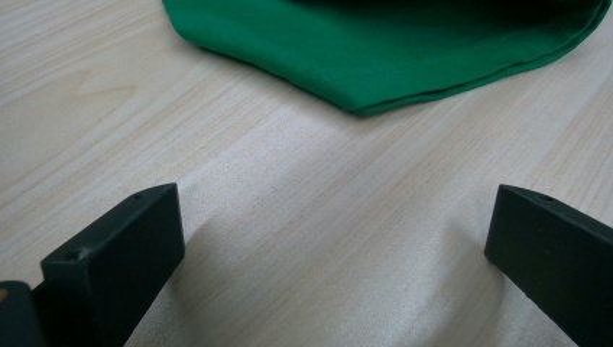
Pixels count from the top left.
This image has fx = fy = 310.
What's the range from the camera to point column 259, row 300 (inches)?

4 inches

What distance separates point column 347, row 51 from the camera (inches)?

5 inches

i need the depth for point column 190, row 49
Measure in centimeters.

13 centimeters

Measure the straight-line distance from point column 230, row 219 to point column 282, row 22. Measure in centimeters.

9 centimeters

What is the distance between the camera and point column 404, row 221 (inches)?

4 inches

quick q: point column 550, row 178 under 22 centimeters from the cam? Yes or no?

yes

